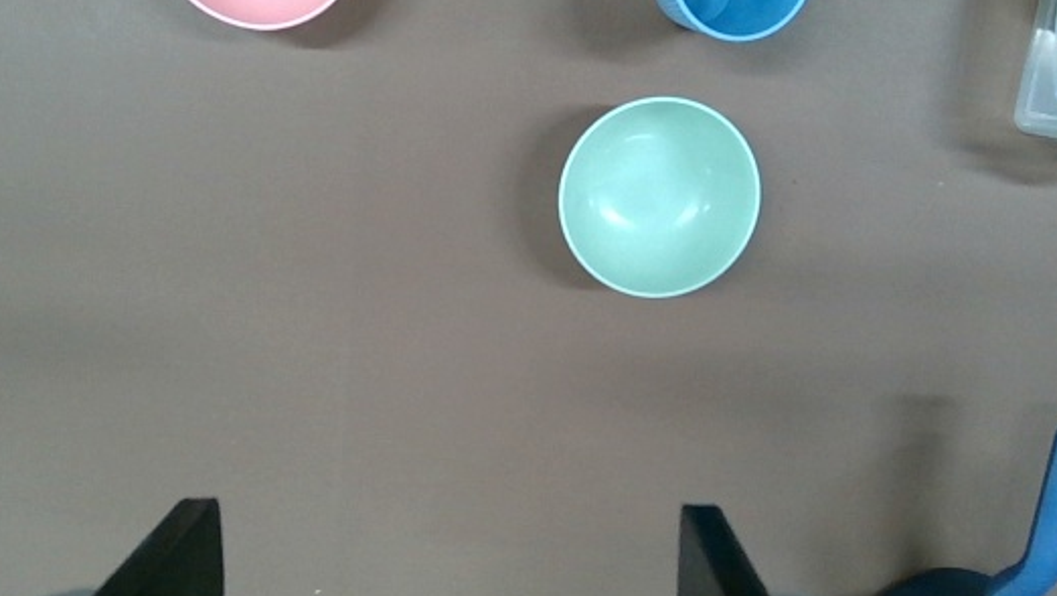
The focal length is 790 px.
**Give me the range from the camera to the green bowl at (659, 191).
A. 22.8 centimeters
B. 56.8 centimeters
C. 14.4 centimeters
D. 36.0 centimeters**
B. 56.8 centimeters

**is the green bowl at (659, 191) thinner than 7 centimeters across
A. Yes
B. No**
B. No

